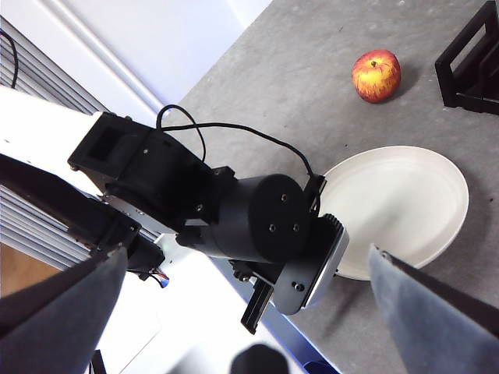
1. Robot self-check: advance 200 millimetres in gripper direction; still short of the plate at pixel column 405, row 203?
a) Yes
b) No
a) Yes
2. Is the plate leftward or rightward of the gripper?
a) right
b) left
a) right
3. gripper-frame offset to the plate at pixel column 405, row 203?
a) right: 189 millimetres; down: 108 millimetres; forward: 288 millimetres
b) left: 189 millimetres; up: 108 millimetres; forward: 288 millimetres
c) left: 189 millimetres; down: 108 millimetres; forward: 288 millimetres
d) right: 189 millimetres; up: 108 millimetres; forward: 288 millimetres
a) right: 189 millimetres; down: 108 millimetres; forward: 288 millimetres
